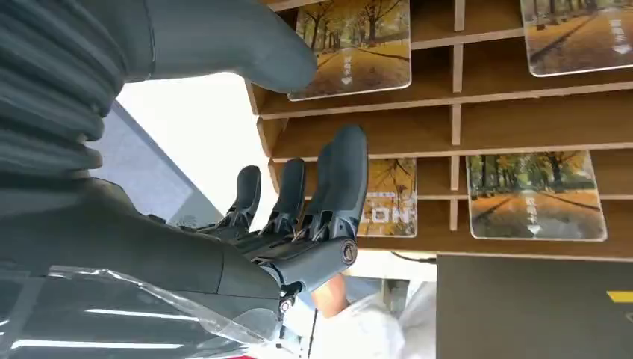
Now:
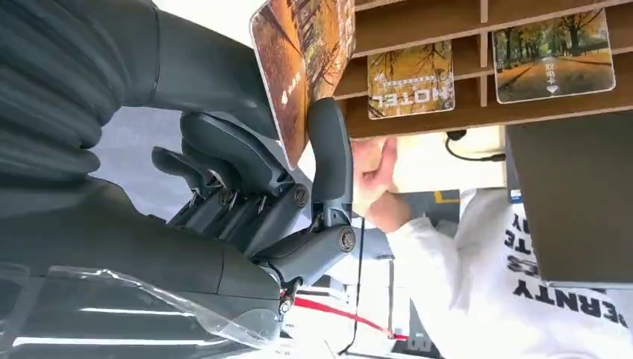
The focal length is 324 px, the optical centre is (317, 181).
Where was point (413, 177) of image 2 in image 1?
[361, 264]
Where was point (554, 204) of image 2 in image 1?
[471, 341]
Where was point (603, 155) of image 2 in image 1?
[519, 292]
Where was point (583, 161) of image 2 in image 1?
[502, 295]
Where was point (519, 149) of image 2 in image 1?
[451, 269]
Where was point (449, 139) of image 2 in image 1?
hidden
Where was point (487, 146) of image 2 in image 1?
hidden
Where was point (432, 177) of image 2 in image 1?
[379, 266]
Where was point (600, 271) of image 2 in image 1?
out of view
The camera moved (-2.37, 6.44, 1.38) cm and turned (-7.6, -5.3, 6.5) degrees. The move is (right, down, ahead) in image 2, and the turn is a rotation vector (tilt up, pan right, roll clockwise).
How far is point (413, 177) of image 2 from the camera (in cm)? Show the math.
In image 1: (361, 264)
Lens distortion: small
With the camera's turn undone = (361, 264) rotated by (7.6, 5.3, -6.5) degrees = (397, 213)
Shift in y = 213 - 177 = 36 px
Pixels from centre = 213 - 181 = 32 px
Depth = (focal length * move down - pixels from centre * move ahead) / shift = (324 * 6.44 - 32 * 1.38) / 36 = (2086.56 - 44.16) / 36 = 2042.4 / 36 = 56.7 cm
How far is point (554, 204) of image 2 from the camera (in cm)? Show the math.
In image 1: (471, 341)
Lens distortion: small
With the camera's turn undone = (471, 341) rotated by (7.6, 5.3, -6.5) degrees = (515, 278)
Shift in y = 278 - 204 = 74 px
Pixels from centre = 278 - 181 = 97 px
Depth = (focal length * move down - pixels from centre * move ahead) / shift = (324 * 6.44 - 97 * 1.38) / 74 = (2086.56 - 133.86) / 74 = 1952.7 / 74 = 26.4 cm
